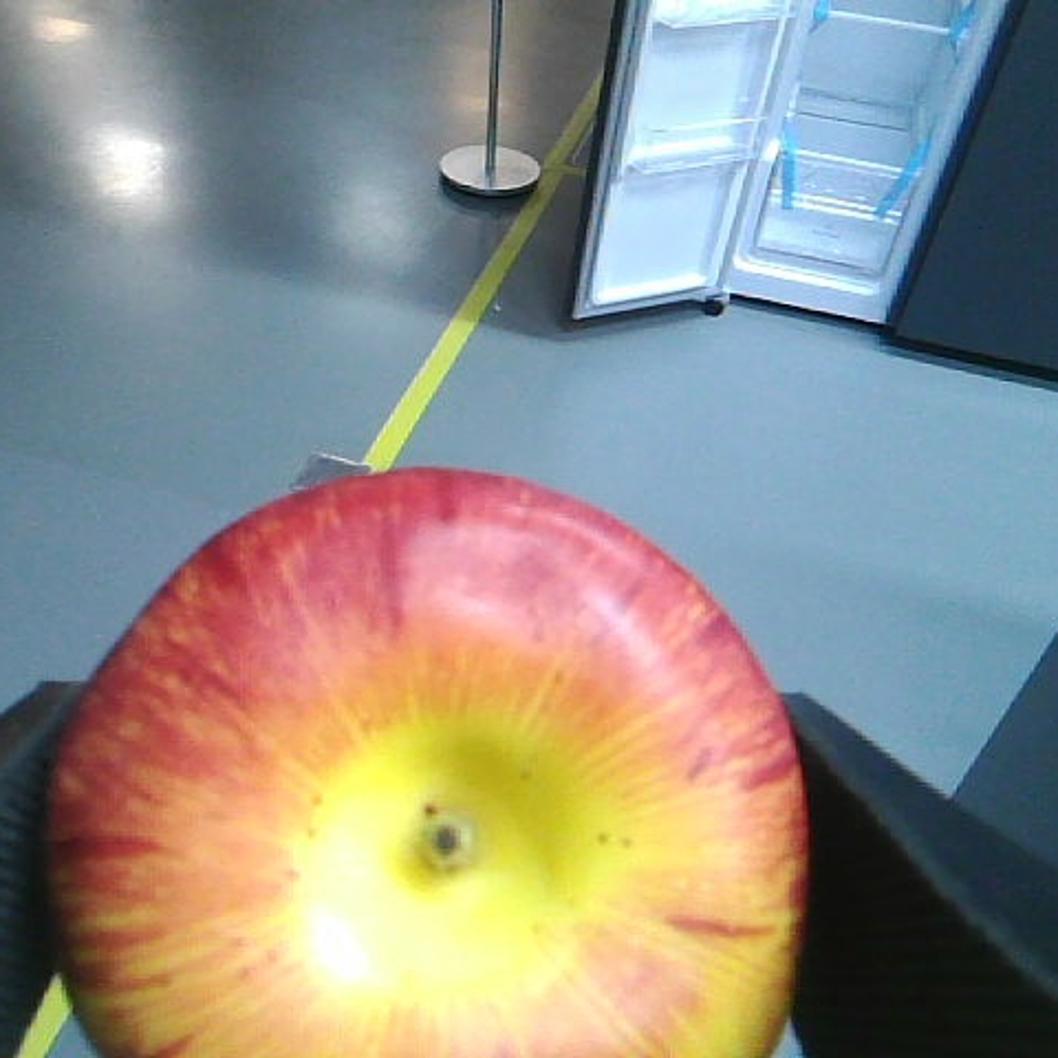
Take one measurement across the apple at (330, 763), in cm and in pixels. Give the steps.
Actual size ≈ 6.8 cm
Edge pixels: (60, 763), (796, 763)
Apparent size = 796 - 60 = 736 px
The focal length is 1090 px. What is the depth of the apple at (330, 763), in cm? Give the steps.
Depth = focal length * actual size / apparent size = 1090 * 6.8 / 736 = 10.1 cm
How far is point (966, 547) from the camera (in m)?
1.900
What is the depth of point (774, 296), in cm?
249.2
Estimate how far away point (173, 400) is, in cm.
214.1
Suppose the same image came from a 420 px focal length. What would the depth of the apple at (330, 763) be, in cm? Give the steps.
Depth = focal length * actual size / apparent size = 420 * 6.8 / 736 = 3.9 cm
